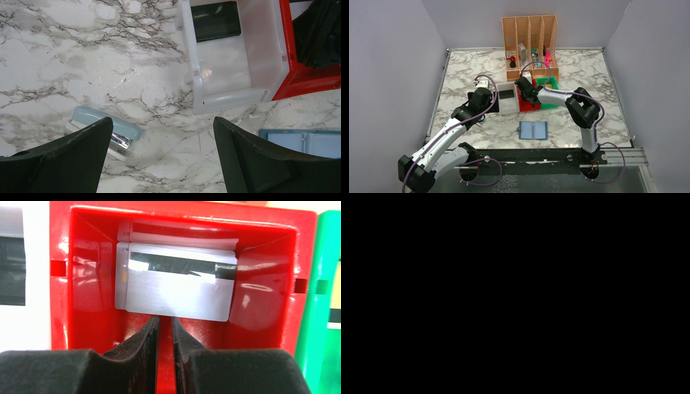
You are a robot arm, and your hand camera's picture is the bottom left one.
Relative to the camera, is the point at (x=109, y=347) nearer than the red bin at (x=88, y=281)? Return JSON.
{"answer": false}
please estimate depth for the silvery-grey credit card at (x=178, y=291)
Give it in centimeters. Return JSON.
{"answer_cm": 14.0}
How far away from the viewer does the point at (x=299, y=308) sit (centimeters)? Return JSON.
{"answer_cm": 8.5}
